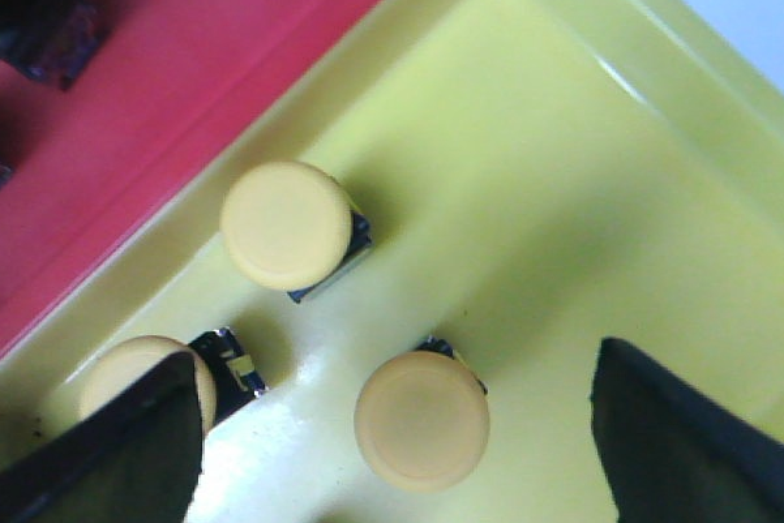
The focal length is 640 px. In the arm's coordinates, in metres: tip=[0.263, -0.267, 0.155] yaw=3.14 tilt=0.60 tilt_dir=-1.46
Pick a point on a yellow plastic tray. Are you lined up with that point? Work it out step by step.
Yellow plastic tray: pixel (572, 172)
Spot straight below the gripper: (420, 386)
Gap right in the image ≈ 0.061 m
Gap up in the image ≈ 0.080 m
Image right, in the arm's axes = (cos(yaw), sin(yaw)) = (cos(3.14), sin(3.14)) = (-1.000, 0.002)
Image up, in the arm's axes = (-sin(yaw), cos(yaw)) = (-0.002, -1.000)
Move = gap right * image right + gap up * image up = 0.061 * (-1.000, 0.002) + 0.080 * (-0.002, -1.000) = (-0.061, -0.080) m
Target = tip + move = (0.263, -0.267) + (-0.061, -0.080) = (0.202, -0.347) m
Distance to move = sqrt((-0.061)^2 + (-0.080)^2) = 0.101 m
Lined up (within 0.02 m)? 0.101 >= 0.02, so no
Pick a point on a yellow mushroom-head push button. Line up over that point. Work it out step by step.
Yellow mushroom-head push button: pixel (125, 361)
Spot straight below the gripper: (420, 386)
Gap right in the image ≈ -0.085 m
Gap up in the image ≈ 0.010 m
Image right, in the arm's axes = (cos(yaw), sin(yaw)) = (cos(3.14), sin(3.14)) = (-1.000, 0.002)
Image up, in the arm's axes = (-sin(yaw), cos(yaw)) = (-0.002, -1.000)
Move = gap right * image right + gap up * image up = -0.085 * (-1.000, 0.002) + 0.010 * (-0.002, -1.000) = (0.085, -0.010) m
Target = tip + move = (0.263, -0.267) + (0.085, -0.010) = (0.348, -0.277) m
Distance to move = sqrt(0.085^2 + (-0.010)^2) = 0.086 m
Lined up already (within 0.02 m)? 0.086 >= 0.02, so no
